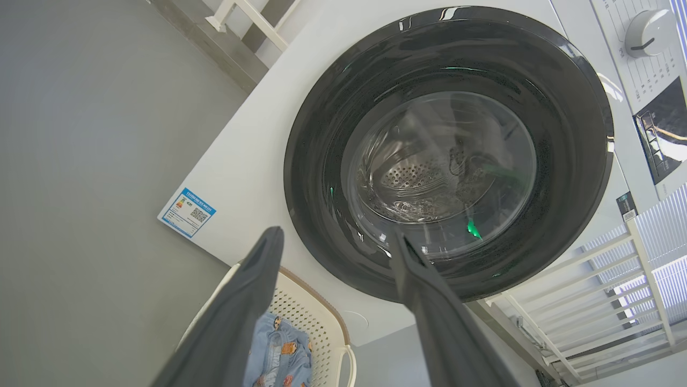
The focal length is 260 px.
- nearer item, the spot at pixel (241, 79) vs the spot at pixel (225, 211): The spot at pixel (225, 211)
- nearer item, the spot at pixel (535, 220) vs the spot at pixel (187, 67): The spot at pixel (535, 220)
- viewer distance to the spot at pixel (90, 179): 47.4 cm
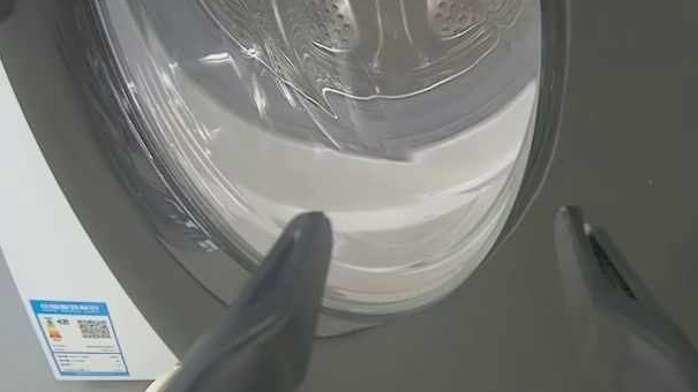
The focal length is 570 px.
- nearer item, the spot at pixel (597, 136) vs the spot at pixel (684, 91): The spot at pixel (684, 91)
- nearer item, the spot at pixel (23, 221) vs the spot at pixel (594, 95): The spot at pixel (594, 95)
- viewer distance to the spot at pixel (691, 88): 11.2 cm
